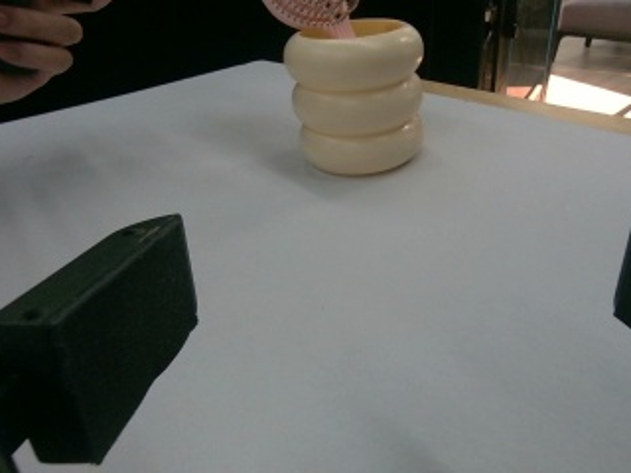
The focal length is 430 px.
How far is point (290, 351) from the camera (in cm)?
19.5
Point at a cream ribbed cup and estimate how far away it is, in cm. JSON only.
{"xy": [355, 95], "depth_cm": 29.8}
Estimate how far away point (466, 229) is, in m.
0.27
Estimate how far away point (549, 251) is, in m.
0.24
